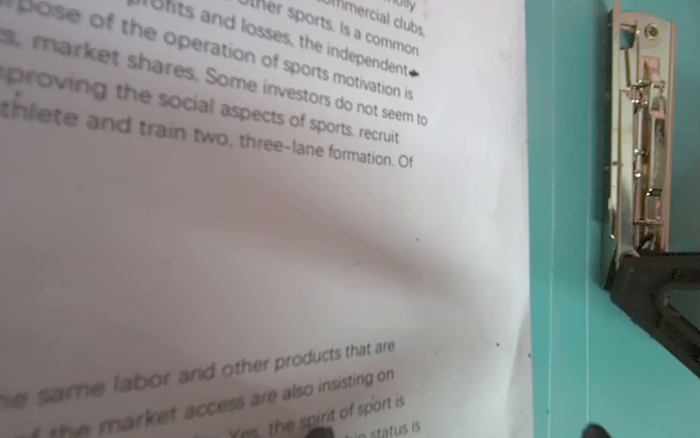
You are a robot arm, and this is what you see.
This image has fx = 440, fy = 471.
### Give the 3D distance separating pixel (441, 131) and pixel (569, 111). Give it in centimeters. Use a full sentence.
The direct distance between pixel (441, 131) and pixel (569, 111) works out to 5.2 centimeters.

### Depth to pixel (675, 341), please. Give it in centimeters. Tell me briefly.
Pixel (675, 341) appears at a camera distance of 11.9 centimeters.

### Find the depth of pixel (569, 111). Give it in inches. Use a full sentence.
The estimated depth of pixel (569, 111) from the camera is 5.3 inches.

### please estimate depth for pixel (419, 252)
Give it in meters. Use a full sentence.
The estimated depth of pixel (419, 252) from the camera is 0.114 meters.

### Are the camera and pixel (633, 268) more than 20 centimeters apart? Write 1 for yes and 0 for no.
0

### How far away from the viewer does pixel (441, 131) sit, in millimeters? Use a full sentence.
In this image, the depth of pixel (441, 131) is roughly 117 millimeters.

